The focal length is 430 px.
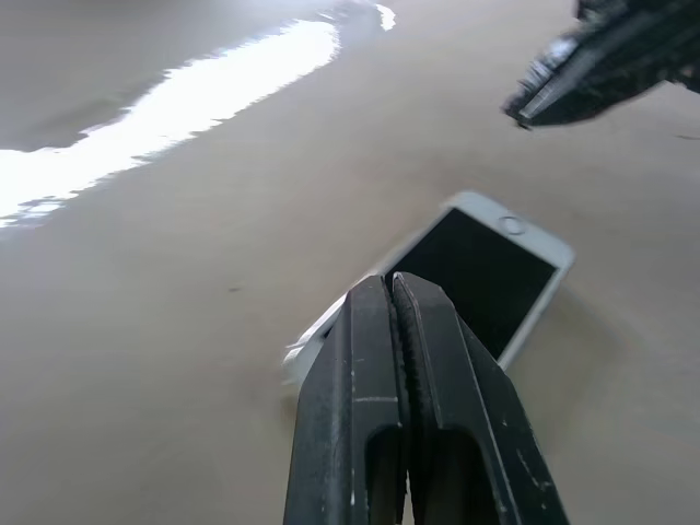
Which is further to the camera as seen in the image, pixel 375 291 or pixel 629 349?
pixel 629 349

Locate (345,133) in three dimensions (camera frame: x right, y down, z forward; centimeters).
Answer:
(-0.3, -6.8, 22.5)

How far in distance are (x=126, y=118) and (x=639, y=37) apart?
207 mm

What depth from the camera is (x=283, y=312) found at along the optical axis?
146mm

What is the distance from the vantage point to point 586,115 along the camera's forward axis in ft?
0.49

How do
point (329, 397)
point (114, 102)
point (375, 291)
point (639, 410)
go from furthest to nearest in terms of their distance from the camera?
1. point (114, 102)
2. point (639, 410)
3. point (375, 291)
4. point (329, 397)

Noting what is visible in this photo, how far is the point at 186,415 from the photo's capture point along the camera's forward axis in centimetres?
11.8

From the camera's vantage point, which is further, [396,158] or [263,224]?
[396,158]

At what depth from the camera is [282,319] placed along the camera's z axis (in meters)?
0.14

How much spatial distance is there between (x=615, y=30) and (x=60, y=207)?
7.93 inches

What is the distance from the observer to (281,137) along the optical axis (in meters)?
0.21

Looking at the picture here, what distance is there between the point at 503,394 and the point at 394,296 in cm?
2.9

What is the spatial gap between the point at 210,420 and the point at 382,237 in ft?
0.32

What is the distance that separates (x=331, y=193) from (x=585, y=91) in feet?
0.34

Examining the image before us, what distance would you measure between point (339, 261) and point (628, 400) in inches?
4.44

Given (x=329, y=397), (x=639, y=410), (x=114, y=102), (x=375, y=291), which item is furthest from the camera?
(x=114, y=102)

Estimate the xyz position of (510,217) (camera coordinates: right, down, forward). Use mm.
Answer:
(65, -19, 175)

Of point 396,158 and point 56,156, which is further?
point 396,158

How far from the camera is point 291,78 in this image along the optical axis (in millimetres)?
254

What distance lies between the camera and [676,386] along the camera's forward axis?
0.15 metres

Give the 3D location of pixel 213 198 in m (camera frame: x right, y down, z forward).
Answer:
(-0.056, -0.027, 0.176)

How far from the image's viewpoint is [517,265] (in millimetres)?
167

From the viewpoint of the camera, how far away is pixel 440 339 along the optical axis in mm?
69
